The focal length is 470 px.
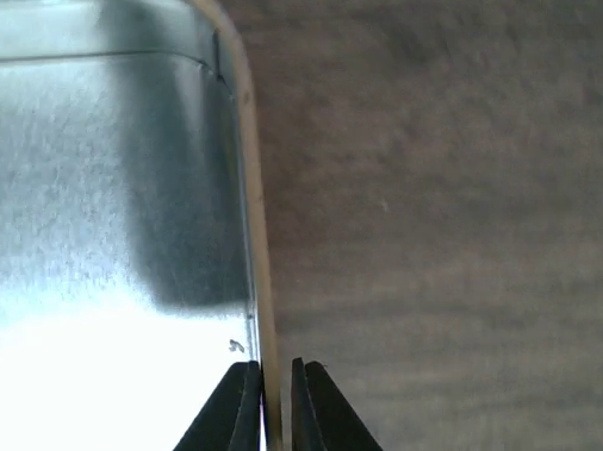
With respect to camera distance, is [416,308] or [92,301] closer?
[92,301]

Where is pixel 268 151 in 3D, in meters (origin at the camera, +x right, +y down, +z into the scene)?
(-0.009, -0.021, 0.130)

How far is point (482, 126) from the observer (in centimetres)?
14.0

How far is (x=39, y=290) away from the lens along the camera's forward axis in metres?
0.117

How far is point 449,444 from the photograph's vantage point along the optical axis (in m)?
0.148

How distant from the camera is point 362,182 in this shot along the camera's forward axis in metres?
0.136

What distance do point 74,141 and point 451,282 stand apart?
113mm

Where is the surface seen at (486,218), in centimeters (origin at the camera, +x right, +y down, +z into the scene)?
(5.5, -0.2, 14.3)

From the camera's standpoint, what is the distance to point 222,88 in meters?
0.119

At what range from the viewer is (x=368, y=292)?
139 mm

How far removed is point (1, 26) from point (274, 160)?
0.244 feet

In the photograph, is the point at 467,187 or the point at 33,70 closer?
the point at 33,70

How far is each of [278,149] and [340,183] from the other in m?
0.020

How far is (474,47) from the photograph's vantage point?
0.137 meters

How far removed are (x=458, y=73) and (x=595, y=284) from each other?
0.079 m

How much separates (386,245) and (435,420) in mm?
57

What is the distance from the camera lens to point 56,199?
0.115m

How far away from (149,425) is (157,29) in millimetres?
104

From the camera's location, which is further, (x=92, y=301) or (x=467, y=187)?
(x=467, y=187)

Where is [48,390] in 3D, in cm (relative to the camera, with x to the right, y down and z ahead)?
(-6.8, 4.4, 11.9)

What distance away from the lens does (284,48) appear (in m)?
0.128
